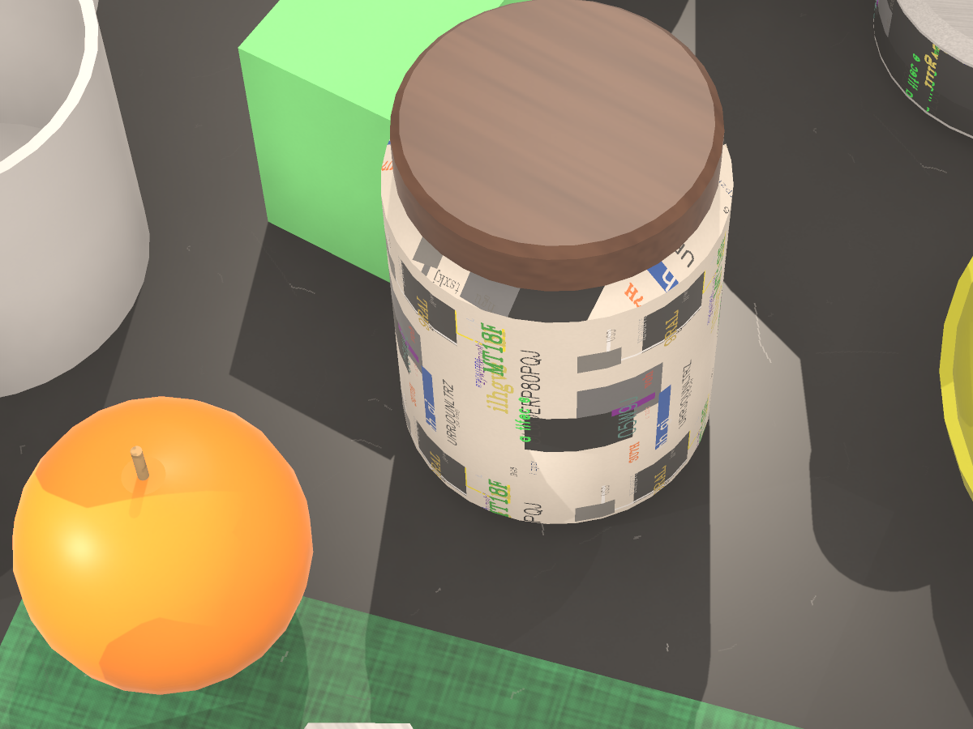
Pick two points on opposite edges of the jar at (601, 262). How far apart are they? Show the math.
True size: about 7.2 cm
Edge pixels: (388, 262), (725, 262)
Size in the image = 725 - 388 = 337 px
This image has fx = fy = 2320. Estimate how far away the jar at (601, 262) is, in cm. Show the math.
Distance = focal length * true size / size in the image = 2320 * 7.2 / 337 = 49.6 cm
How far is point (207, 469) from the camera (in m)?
0.50
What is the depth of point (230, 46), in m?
0.64
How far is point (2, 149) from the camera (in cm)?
61.8
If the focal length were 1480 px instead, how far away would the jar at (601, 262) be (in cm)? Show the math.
Distance = focal length * true size / size in the image = 1480 * 7.2 / 337 = 31.6 cm
